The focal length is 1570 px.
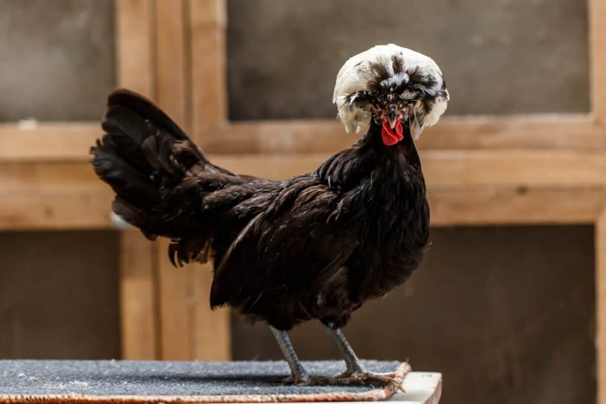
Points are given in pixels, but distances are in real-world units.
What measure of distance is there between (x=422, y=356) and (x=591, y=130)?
0.81 meters

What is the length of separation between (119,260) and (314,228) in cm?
220

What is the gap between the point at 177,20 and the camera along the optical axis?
4.40m

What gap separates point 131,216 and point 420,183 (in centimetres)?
76

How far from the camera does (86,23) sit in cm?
455

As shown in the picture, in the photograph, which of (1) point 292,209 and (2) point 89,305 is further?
(2) point 89,305

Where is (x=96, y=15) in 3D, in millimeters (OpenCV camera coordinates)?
(-594, -537, 4531)

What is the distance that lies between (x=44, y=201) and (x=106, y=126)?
153cm

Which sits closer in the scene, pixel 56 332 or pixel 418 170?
pixel 418 170

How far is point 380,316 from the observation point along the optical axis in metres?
4.52

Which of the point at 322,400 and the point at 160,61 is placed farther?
the point at 160,61

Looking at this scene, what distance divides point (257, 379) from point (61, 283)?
6.36ft

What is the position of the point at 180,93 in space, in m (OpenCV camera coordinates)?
(-0.34, -0.31, 4.42)

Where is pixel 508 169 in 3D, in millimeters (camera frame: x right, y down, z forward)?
(565, -90, 4336)

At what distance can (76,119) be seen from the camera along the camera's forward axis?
4598mm

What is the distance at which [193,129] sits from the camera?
4426 millimetres

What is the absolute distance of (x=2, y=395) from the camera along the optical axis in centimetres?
239

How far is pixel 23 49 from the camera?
15.1 ft

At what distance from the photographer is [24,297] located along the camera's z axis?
183 inches

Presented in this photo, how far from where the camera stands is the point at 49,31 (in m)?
4.59

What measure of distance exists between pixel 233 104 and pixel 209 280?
51 cm
